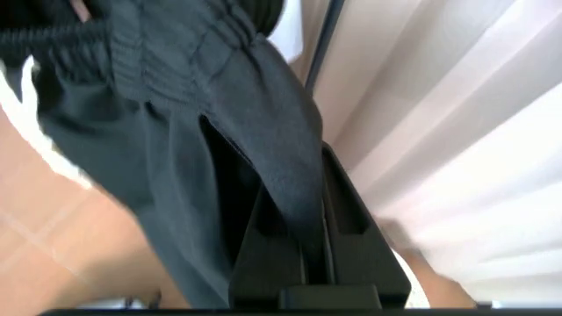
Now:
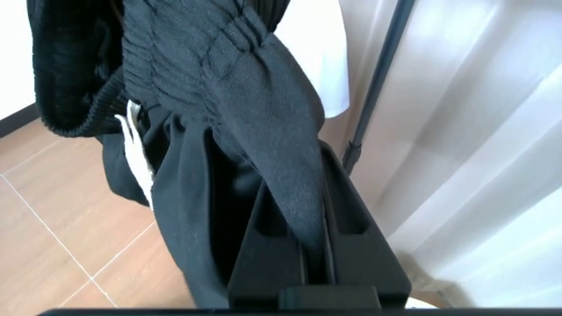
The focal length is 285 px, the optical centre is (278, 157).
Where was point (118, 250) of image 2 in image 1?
[61, 209]
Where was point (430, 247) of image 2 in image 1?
[376, 190]
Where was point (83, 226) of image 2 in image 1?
[16, 185]
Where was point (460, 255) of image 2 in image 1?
[401, 196]
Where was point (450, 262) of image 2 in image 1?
[393, 202]
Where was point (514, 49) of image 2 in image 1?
out of view
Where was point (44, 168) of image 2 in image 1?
out of view
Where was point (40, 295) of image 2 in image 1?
out of view
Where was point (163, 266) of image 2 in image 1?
[115, 222]
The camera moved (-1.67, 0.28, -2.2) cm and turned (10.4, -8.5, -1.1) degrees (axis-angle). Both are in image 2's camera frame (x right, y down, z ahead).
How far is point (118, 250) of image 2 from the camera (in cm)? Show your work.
Match in image 1: (61, 209)
Lens distortion: small
With the camera's turn undone = (61, 209) rotated by (-10.4, 8.5, 1.1) degrees = (112, 253)
Disparity in x = 112 - 118 = -6 px, too small to triangulate
Depth by eye: about 121.1 cm
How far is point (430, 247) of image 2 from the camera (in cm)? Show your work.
Match in image 1: (376, 190)
Lens distortion: small
With the camera's turn undone = (376, 190) rotated by (-10.4, 8.5, 1.1) degrees = (430, 251)
Disparity in y = 251 - 247 = 4 px, too small to triangulate
Depth by eye: about 101.8 cm
